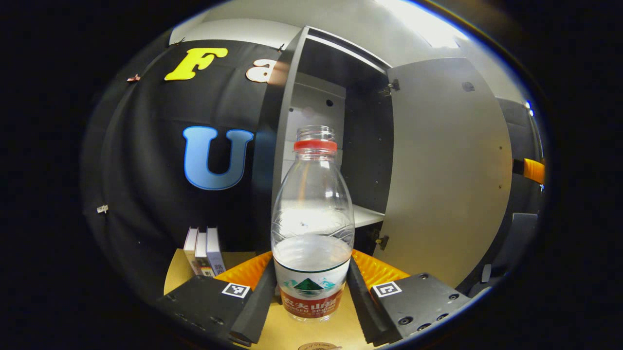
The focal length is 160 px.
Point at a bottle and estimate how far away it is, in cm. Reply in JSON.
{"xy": [312, 229], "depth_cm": 9.1}
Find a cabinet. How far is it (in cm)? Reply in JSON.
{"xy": [316, 112], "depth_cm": 61.7}
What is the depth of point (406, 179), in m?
0.390
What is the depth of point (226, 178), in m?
0.594
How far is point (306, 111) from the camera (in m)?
0.596
